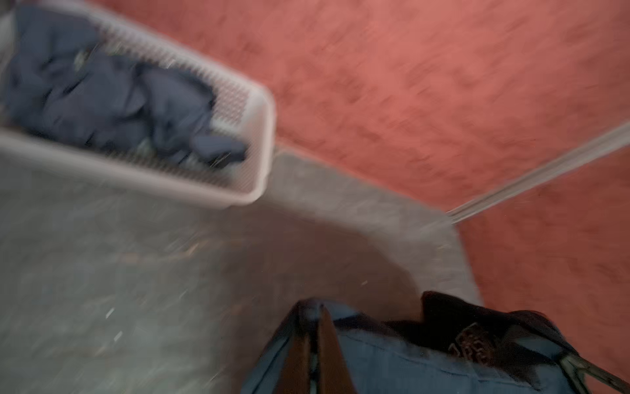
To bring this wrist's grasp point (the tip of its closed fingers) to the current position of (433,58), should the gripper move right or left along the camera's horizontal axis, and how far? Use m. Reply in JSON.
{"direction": "right", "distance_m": 0.226}

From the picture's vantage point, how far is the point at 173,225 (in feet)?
1.179

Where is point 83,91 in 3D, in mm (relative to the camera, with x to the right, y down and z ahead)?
(-310, -131, 298)

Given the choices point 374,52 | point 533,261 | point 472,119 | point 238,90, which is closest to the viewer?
point 374,52

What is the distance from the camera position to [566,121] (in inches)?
20.73

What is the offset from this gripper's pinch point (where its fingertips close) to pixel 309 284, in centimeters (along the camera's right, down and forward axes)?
(-0.5, 10.8, 33.2)

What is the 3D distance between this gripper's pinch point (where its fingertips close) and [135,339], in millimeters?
311

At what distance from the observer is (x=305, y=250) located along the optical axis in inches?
17.95

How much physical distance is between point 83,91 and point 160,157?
11.8cm

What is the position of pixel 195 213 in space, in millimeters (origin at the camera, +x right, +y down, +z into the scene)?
(-204, 29, 384)

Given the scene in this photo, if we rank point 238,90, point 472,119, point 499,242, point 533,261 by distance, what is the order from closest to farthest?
point 238,90 → point 472,119 → point 533,261 → point 499,242

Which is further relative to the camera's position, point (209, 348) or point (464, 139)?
point (464, 139)

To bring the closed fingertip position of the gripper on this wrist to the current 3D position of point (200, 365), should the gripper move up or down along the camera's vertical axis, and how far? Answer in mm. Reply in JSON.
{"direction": "down", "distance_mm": 162}

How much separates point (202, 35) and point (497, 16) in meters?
0.498

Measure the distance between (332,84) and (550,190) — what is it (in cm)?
71.3

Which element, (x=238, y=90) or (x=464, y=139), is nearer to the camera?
(x=238, y=90)

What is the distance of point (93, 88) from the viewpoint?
0.308 m

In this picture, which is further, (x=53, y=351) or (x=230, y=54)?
(x=230, y=54)

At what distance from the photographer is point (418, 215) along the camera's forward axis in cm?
71.9

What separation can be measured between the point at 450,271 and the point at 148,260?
0.743m

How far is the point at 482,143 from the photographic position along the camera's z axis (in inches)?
22.87

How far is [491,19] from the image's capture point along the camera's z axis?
364 mm

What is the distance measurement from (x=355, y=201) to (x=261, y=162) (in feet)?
1.009

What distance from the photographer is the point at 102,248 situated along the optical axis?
303 mm

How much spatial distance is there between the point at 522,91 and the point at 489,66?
0.374 ft

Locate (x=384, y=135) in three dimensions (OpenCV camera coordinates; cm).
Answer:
(18.0, -14.2, 56.1)

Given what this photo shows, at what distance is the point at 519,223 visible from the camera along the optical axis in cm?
69.4
